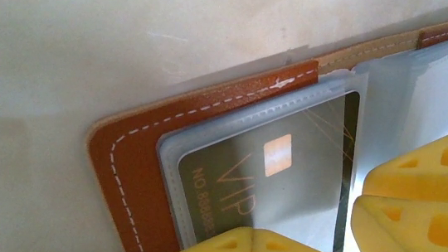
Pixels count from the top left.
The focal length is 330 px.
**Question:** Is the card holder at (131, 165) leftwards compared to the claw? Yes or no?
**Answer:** Yes

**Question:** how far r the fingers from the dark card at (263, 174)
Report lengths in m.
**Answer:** 0.023

